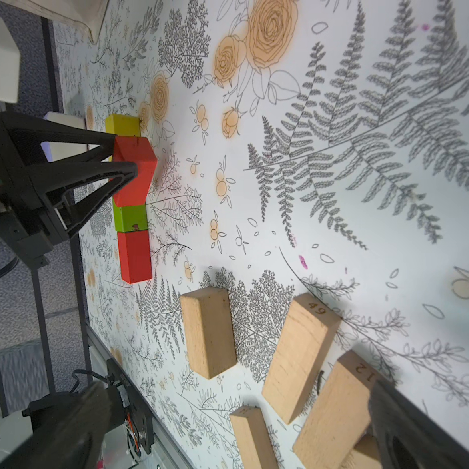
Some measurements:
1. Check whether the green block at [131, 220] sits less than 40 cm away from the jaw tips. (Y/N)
Y
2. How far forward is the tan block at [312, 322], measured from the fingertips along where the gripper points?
0.048 m ahead.
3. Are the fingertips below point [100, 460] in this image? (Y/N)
N.
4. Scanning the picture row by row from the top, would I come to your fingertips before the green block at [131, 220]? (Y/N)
N.
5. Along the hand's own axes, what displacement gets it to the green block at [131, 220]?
Shift 0.124 m to the left, 0.032 m down and 0.227 m forward.
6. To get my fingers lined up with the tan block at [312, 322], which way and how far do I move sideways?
0.040 m to the right, approximately.
